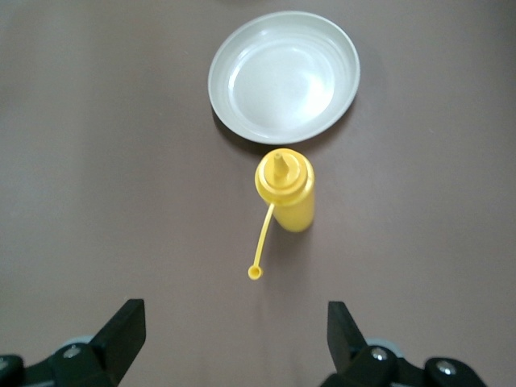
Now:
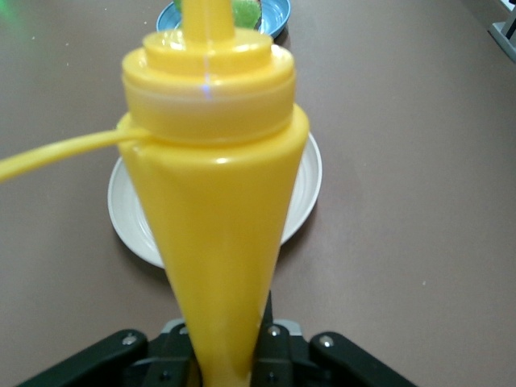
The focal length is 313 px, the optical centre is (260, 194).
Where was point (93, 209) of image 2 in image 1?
[200, 120]
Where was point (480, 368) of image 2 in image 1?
[459, 172]
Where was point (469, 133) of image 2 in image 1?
[468, 15]
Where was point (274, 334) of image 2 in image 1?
on the gripper
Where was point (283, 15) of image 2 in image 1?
out of view
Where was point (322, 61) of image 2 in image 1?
out of view
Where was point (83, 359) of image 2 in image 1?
on the gripper
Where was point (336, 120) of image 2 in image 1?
[362, 21]
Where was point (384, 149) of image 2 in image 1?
[400, 41]
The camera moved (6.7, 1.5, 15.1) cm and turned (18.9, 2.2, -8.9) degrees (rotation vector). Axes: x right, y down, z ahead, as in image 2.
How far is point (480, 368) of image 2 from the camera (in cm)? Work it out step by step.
In image 1: (459, 172)
Lens distortion: small
Corrected for the turn = (459, 172) rotated by (-18.9, -2.2, 8.9) degrees = (444, 308)
Disparity in y = 308 - 368 = -60 px
Pixels from centre = 308 - 194 = 114 px
Depth = (focal length × move down - pixels from centre × move ahead) / disparity = (313 × 1.5 - 114 × 15.1) / (-60) = (469.5 - 1721.4) / (-60) = -1251.9 / (-60) = 20.9 cm
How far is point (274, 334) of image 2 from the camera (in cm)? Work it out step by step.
In image 1: it moves with the camera, so can't triangulate
Estimated depth ≈ 11.4 cm
